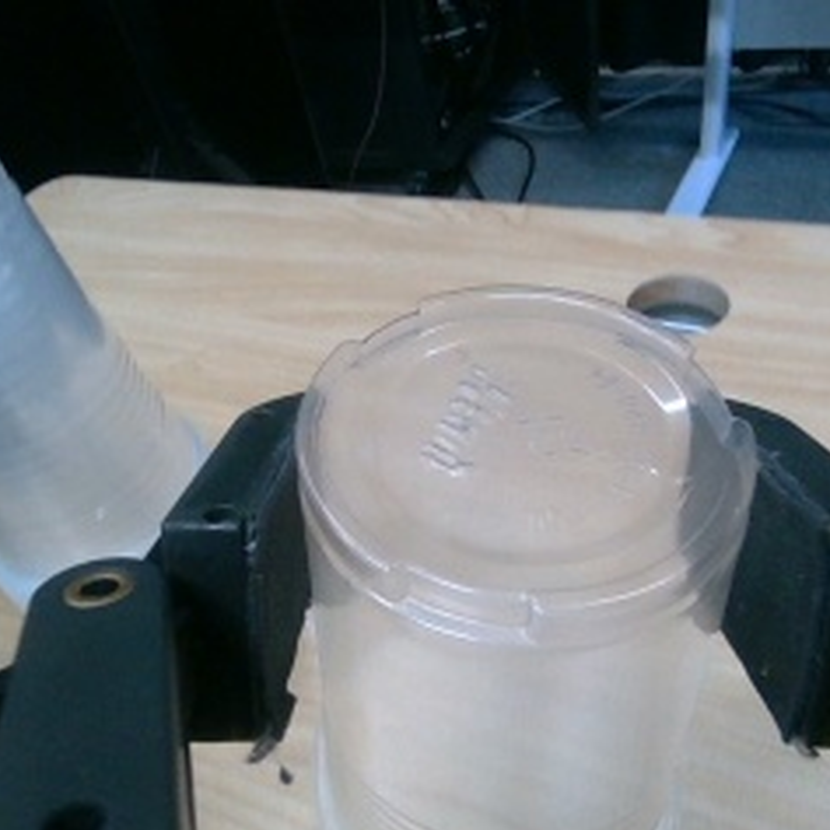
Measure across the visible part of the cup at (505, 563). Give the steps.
Physical size: about 4.6 cm
Edges: (309, 563), (733, 563)
Size in the image = 733 - 309 = 424 px
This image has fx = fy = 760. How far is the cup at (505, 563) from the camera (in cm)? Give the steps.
Depth = focal length * physical size / size in the image = 760 * 4.6 / 424 = 8.2 cm
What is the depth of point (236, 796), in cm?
24.4
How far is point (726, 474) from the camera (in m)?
0.085
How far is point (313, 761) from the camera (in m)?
0.248
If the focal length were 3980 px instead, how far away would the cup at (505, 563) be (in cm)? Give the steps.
Depth = focal length * physical size / size in the image = 3980 * 4.6 / 424 = 43.2 cm
